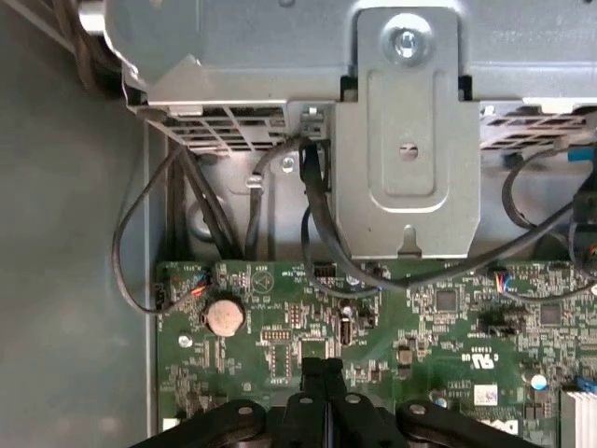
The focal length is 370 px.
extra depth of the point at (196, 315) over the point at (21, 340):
9.6cm
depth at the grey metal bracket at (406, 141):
12.3cm
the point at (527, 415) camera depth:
20.4cm
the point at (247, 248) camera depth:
21.9cm
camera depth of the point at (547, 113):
14.3cm
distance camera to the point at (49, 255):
12.5cm
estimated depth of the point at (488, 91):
12.5cm
